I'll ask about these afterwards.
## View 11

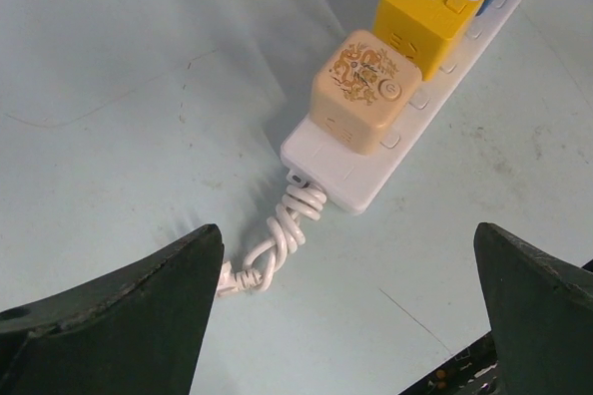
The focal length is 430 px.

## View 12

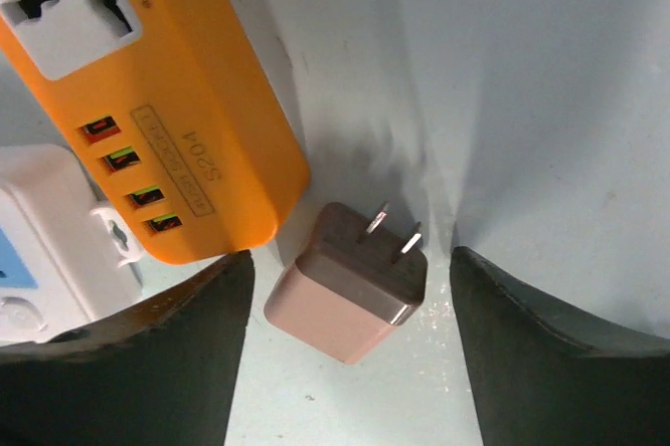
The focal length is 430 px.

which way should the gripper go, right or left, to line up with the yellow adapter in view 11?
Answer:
right
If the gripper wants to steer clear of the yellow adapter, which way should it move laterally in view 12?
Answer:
right
